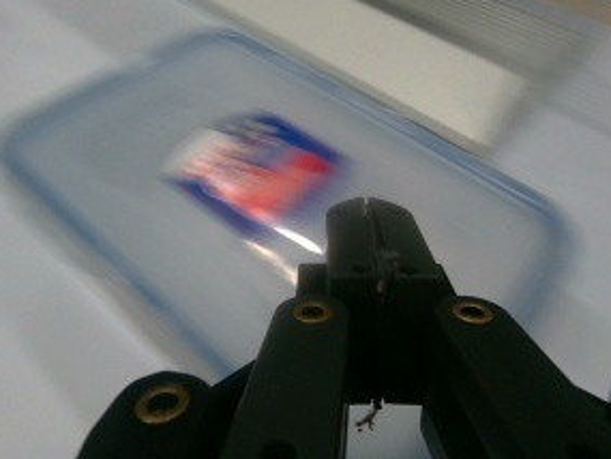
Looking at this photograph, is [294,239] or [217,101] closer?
[294,239]

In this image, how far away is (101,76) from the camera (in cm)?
31.1

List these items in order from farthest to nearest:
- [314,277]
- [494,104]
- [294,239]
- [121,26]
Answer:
[121,26] > [494,104] > [294,239] > [314,277]

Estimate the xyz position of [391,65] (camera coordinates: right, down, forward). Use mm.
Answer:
(57, -108, 303)

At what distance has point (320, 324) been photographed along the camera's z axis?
0.071 m

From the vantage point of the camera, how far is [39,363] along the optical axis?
0.641 feet

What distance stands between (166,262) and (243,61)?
17.0 cm

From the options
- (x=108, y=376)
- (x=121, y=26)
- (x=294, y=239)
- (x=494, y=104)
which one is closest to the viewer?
(x=108, y=376)

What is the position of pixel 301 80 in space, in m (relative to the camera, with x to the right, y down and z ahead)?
(-0.003, -0.102, 0.315)

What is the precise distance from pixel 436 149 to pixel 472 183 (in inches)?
1.26

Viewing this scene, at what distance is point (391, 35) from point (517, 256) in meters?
0.184

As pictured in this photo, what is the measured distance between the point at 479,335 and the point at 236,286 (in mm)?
162

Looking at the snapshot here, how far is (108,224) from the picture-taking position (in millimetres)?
239

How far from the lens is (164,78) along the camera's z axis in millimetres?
313

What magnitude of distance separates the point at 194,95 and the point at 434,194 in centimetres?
16.5

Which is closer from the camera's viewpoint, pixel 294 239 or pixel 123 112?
pixel 294 239

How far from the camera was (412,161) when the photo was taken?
0.271 meters

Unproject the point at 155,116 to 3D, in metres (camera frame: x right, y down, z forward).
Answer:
(-0.092, -0.070, 0.289)

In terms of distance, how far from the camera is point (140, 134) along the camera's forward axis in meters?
0.279

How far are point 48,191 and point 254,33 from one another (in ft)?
0.590

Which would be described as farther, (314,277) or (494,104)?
(494,104)

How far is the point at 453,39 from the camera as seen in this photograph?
0.323 m

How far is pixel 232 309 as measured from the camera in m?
0.211
